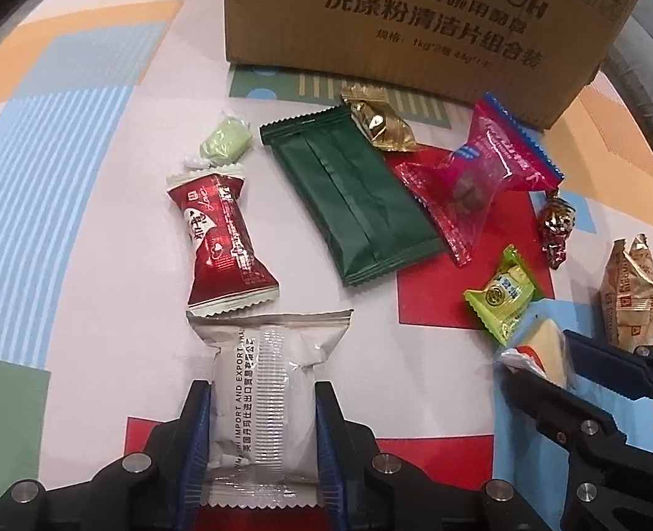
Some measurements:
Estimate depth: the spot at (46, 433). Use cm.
10.8 centimetres

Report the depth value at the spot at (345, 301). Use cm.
15.7 centimetres

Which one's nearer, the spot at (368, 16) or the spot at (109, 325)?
the spot at (109, 325)

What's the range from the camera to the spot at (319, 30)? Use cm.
18.2 centimetres

